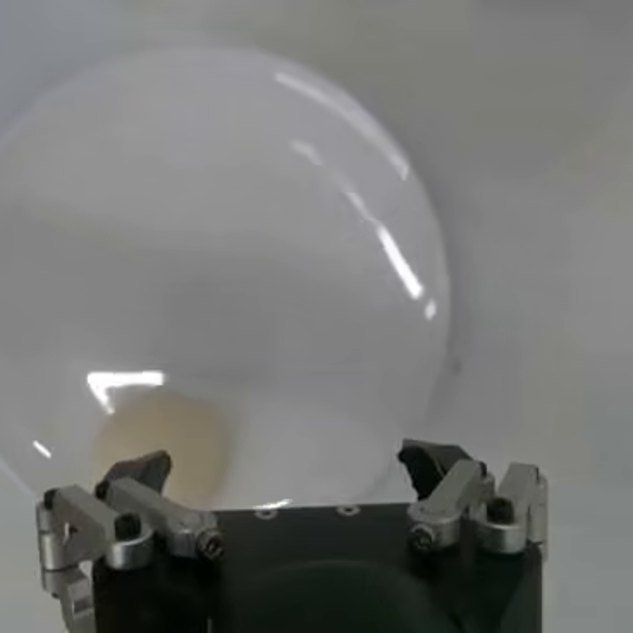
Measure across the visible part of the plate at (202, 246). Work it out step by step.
Real span ~ 27.0 cm
Opposite edges: (186, 476), (218, 48)
Span in the image = sqrt((218 - 186)**2 + (476 - 48)**2) = 429 px
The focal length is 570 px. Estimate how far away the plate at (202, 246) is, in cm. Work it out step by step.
Depth = focal length * real span / span in the image = 570 * 27.0 / 429 = 35.9 cm
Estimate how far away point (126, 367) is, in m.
0.37
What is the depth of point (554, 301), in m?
0.39
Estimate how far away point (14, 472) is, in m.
0.36
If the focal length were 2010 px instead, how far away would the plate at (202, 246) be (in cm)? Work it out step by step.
Depth = focal length * real span / span in the image = 2010 * 27.0 / 429 = 126.5 cm
